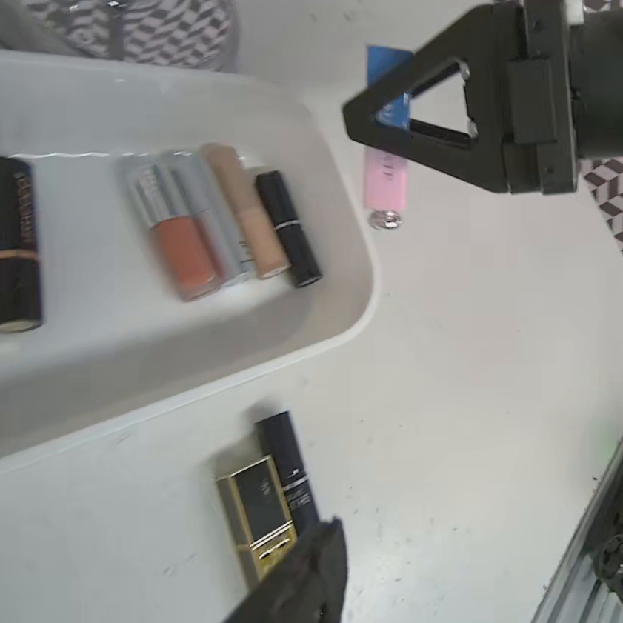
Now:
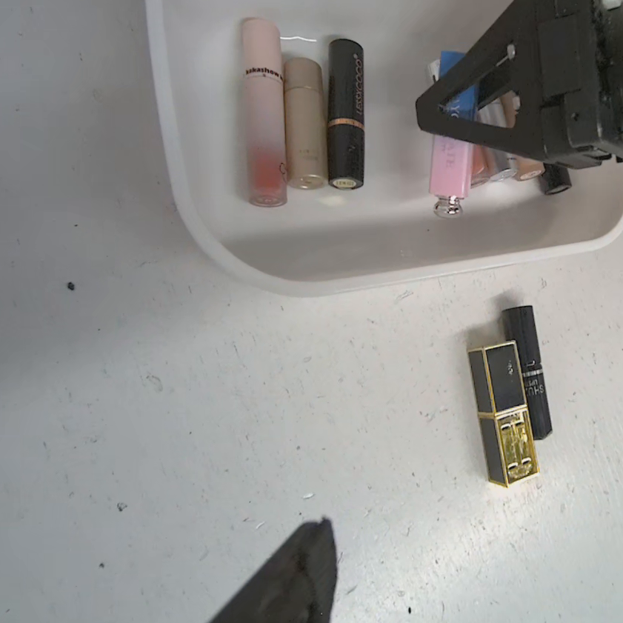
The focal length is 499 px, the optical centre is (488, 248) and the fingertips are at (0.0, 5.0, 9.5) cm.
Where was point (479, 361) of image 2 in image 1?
[228, 490]
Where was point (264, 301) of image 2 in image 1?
out of view
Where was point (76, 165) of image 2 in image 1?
out of view
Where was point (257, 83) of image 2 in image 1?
out of view
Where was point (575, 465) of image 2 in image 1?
[360, 564]
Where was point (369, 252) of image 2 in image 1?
[59, 403]
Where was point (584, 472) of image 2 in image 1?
[372, 567]
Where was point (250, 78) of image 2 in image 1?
out of view
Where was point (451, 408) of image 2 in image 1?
[200, 552]
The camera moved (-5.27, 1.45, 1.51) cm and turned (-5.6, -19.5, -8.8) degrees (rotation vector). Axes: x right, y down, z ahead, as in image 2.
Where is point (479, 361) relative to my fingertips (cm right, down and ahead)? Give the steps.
Same point in image 1: (228, 490)
Lens distortion: small
With the camera's turn undone = (228, 490) rotated by (5.6, 19.5, 8.8) degrees = (398, 385)
Disparity in x = 398 − 479 = -81 px
Pixels from centre = 398 − 488 = -90 px
Depth = (focal length × move right − pixels from centre × move ahead) ÷ disparity = (499 × (-5.27) − (-90) × 1.51) ÷ (-81) = (-2629.73 − (-135.9)) ÷ (-81) = -2493.83 ÷ (-81) = 30.8 cm
Right of the camera ≈ -0.6 cm
Down from the camera ≈ 6.6 cm
Offset = (right, down, depth) − fingertips = (-0.6, 6.6, 30.8) − (0.0, 5.0, 9.5) = (-0.6, 1.6, 21.3) cm
Would the fingertips close on that exact spot? no
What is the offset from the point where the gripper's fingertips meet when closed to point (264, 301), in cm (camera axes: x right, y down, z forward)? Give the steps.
Same point in image 1: out of view, so can't triangulate
Depth ≈ 26.4 cm
Right of the camera ≈ -12.0 cm
Down from the camera ≈ 2.7 cm
Offset = (right, down, depth) − fingertips = (-12.0, 2.7, 26.4) − (0.0, 5.0, 9.5) = (-12.0, -2.3, 16.9) cm
Would the fingertips close on that exact spot? no
